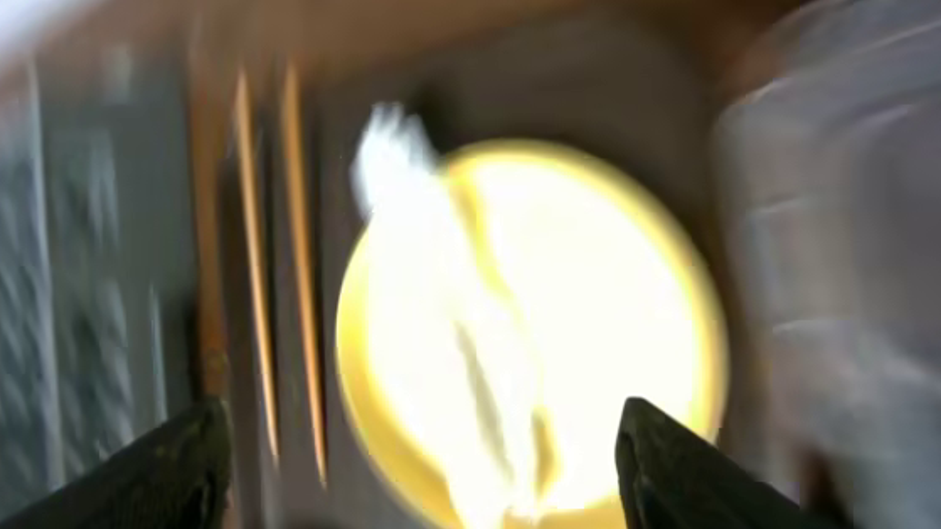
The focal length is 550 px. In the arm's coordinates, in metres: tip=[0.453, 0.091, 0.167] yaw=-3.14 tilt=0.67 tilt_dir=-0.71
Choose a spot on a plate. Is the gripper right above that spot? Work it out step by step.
Plate: pixel (608, 314)
Spot straight below the gripper: (617, 321)
Error right in the image ≈ -0.004 m
Error up in the image ≈ 0.003 m
Image right, in the arm's axes = (cos(yaw), sin(yaw)) = (cos(-3.14), sin(-3.14)) = (-1.000, -0.002)
Image up, in the arm's axes = (-sin(yaw), cos(yaw)) = (0.002, -1.000)
Move = error right * image right + error up * image up = -0.004 * (-1.000, -0.002) + 0.003 * (0.002, -1.000) = (0.004, -0.003) m
Target = tip + move = (0.453, 0.091) + (0.004, -0.003) = (0.457, 0.088) m
Distance to move = sqrt(0.004^2 + (-0.003)^2) = 0.005 m
Lined up (within 0.02 m)? 0.005 < 0.02, so yes
